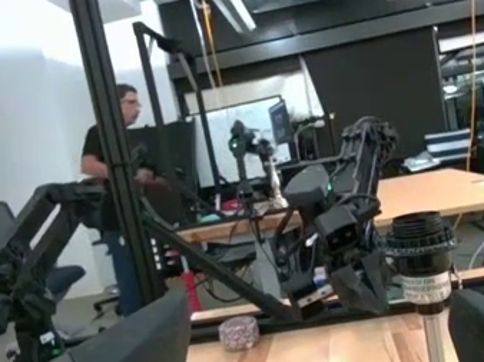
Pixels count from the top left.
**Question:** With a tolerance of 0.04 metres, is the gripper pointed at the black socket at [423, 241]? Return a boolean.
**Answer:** false

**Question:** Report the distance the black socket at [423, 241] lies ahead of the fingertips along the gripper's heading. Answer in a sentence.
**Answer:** The black socket at [423, 241] lies ahead of the gripper tips, along the gripper axis, by 18.3 centimetres.

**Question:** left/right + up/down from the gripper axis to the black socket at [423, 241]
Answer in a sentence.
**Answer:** To line the gripper up with the black socket at [423, 241] in its own frame, it should move 7.4 centimetres right and 5.5 centimetres down.

